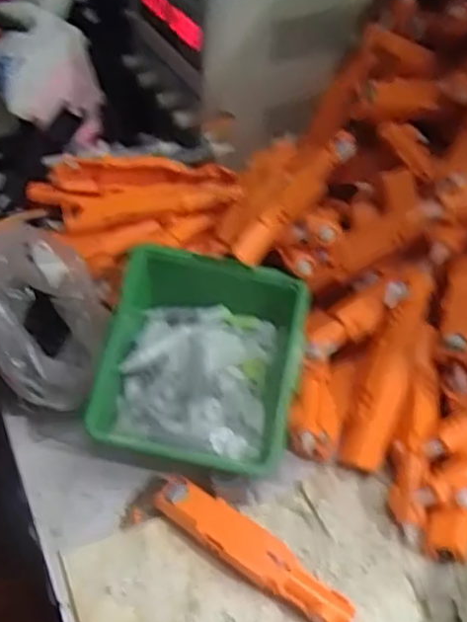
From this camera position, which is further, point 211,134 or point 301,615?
point 211,134

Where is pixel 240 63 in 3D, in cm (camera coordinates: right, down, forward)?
(0.4, -16.2, 47.9)

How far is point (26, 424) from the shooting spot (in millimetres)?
416

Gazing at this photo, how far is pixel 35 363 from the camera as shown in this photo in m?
0.394

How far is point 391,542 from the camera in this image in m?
0.403

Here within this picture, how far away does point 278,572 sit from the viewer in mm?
365

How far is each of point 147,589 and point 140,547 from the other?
0.024 m

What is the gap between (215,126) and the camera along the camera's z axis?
0.514 meters

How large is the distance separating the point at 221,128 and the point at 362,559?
0.308 m

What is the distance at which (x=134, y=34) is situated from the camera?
0.546 m

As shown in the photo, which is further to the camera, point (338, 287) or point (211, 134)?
point (211, 134)

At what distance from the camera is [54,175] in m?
0.489

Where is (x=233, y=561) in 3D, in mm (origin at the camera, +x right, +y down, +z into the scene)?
(0, 134, 371)

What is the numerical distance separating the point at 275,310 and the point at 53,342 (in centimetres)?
13.8

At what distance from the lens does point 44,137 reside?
0.531 metres

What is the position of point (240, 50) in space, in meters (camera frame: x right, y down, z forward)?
(0.004, -0.167, 0.470)

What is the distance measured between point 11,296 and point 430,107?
0.968 ft

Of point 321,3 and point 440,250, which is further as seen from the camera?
point 321,3

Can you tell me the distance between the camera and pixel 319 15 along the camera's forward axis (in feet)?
1.594

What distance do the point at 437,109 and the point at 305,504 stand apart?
270mm

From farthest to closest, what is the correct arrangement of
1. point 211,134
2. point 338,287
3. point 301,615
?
point 211,134, point 338,287, point 301,615

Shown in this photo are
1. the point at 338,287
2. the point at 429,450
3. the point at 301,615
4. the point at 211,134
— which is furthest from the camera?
the point at 211,134

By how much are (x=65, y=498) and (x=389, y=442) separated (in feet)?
0.624
